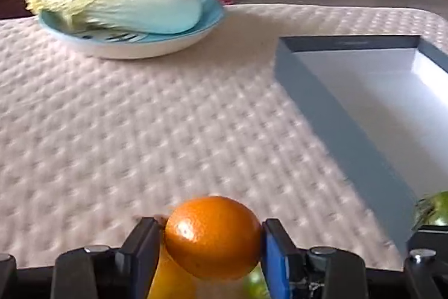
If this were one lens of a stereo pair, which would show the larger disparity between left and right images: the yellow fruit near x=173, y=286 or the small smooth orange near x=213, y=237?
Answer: The small smooth orange.
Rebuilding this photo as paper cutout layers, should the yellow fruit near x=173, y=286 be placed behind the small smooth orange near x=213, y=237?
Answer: Yes.
